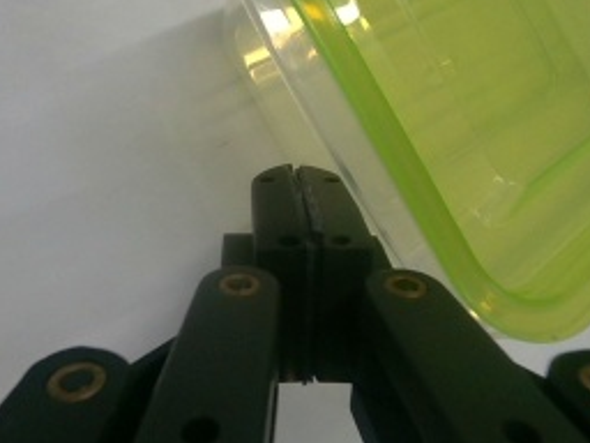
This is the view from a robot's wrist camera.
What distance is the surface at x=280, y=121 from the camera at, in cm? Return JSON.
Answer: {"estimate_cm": 11.9}
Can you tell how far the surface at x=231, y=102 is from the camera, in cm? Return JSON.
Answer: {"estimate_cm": 12.4}
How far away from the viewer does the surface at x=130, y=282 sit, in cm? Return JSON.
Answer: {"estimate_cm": 10.5}
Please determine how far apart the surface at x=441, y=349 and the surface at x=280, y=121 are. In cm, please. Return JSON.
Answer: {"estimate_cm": 7.1}
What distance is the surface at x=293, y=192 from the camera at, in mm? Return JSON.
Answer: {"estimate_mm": 101}
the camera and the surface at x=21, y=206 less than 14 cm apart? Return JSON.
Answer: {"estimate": true}
